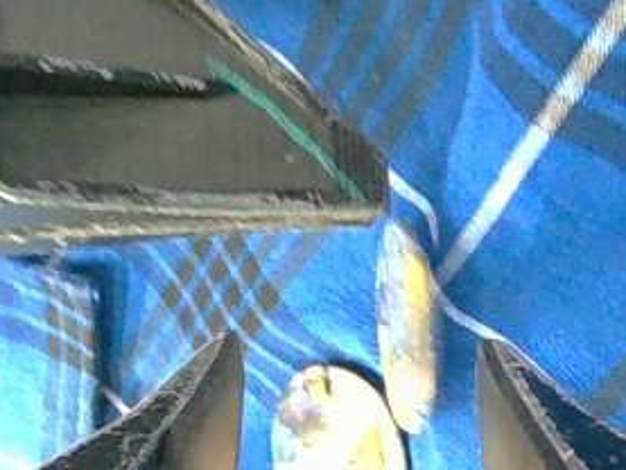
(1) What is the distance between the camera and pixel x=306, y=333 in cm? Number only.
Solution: 21.7
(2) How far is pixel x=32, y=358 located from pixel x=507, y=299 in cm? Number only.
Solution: 16.8
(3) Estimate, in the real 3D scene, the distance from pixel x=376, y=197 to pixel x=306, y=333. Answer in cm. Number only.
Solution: 5.9
